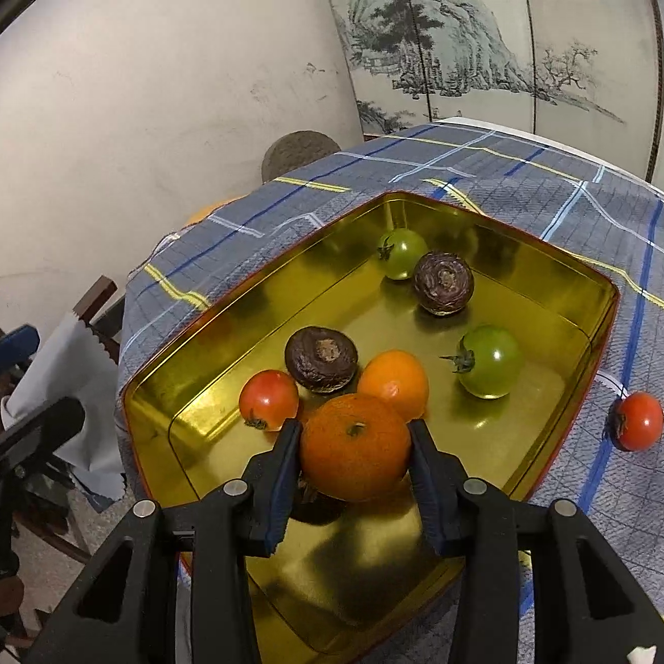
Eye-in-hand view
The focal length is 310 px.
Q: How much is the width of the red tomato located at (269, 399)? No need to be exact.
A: Approx. 32 millimeters
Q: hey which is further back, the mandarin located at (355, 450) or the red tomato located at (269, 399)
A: The red tomato
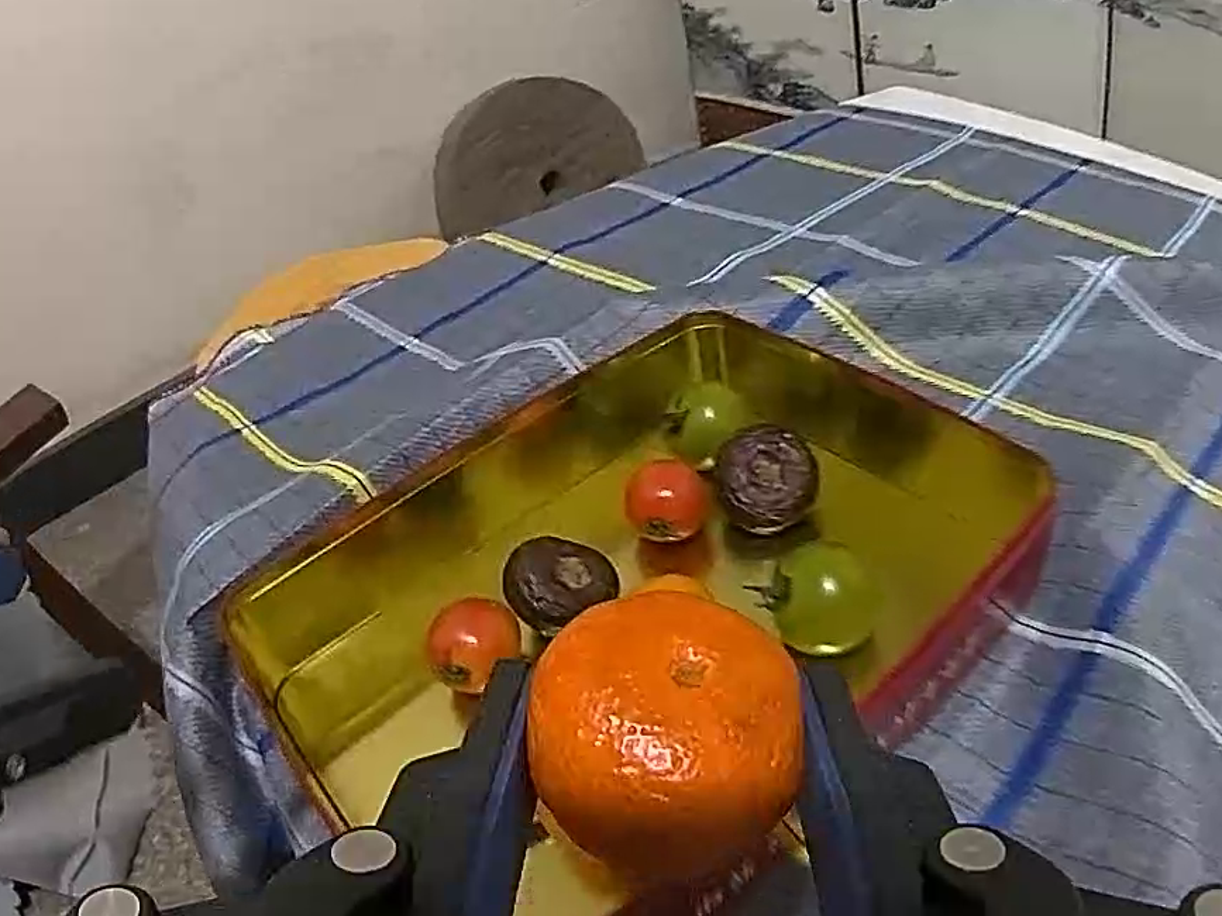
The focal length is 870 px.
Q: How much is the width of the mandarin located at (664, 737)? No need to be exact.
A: Approx. 38 millimeters
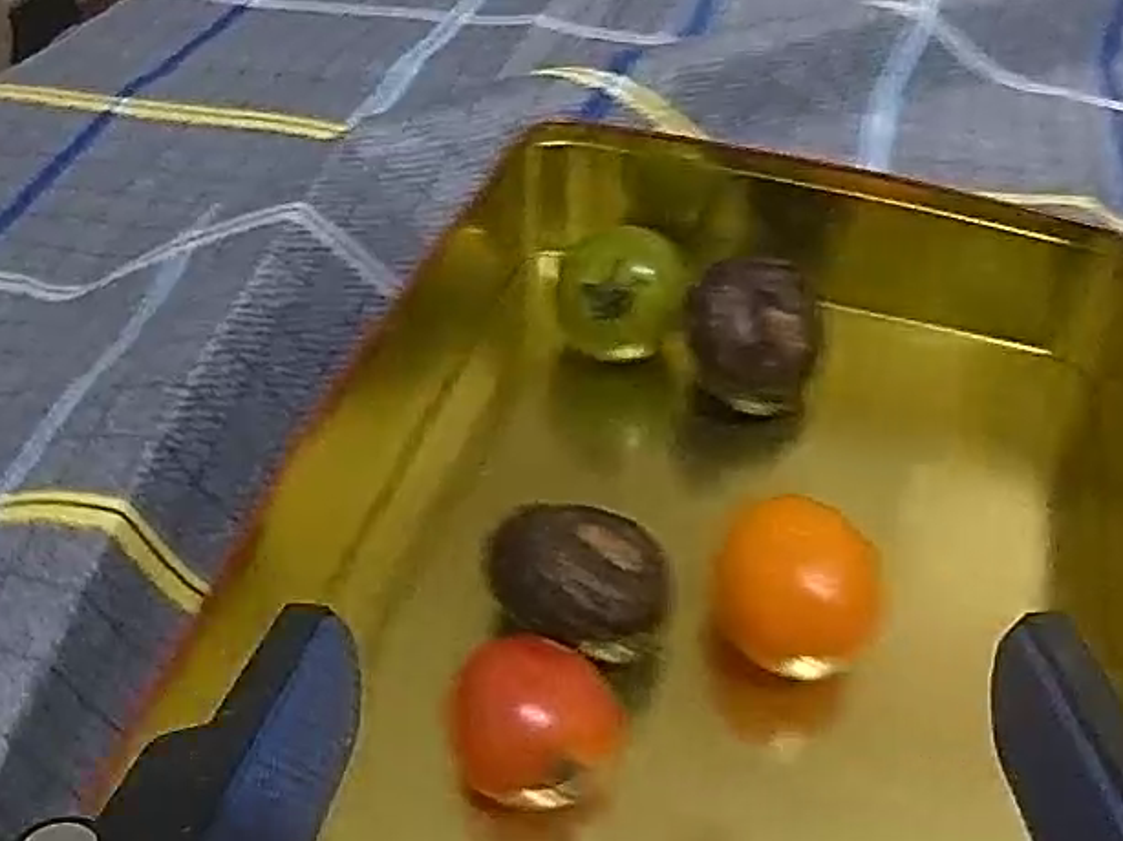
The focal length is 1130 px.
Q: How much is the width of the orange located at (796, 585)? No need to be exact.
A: Approx. 35 millimeters
